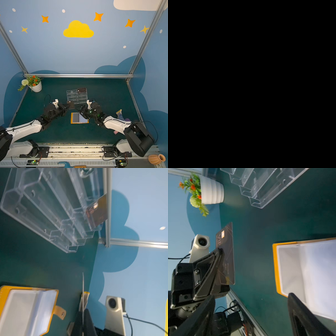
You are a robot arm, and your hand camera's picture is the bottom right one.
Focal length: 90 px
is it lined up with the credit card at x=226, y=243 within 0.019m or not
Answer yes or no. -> no
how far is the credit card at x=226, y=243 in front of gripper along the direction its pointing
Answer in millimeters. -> 64mm
